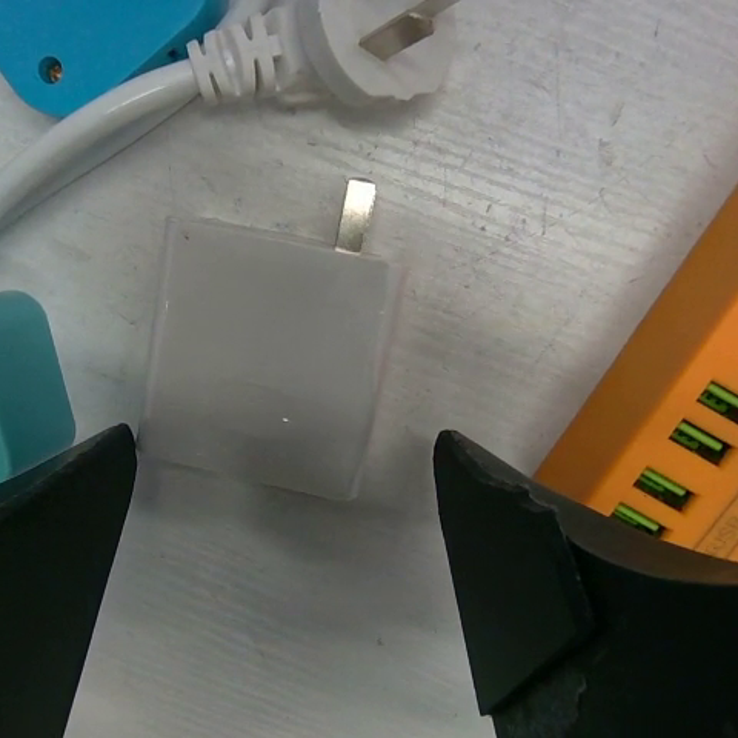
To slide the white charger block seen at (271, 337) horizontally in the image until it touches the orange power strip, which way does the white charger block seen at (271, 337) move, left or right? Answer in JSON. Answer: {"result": "right"}
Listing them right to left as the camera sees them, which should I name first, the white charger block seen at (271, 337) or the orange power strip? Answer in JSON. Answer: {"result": "the orange power strip"}
